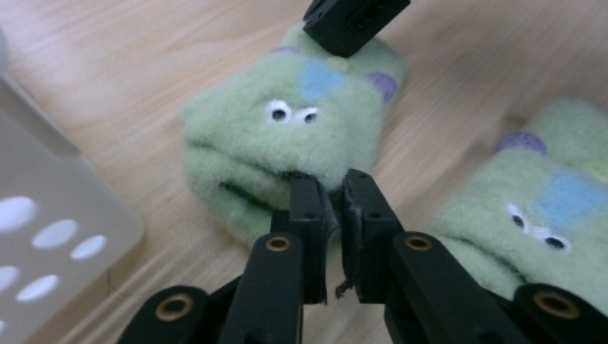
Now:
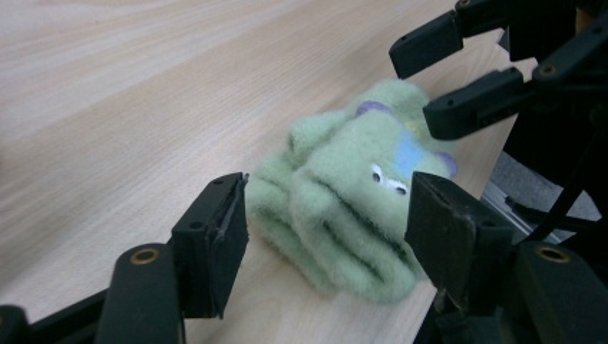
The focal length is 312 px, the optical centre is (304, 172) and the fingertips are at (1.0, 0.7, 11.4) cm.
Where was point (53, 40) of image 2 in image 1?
[185, 86]
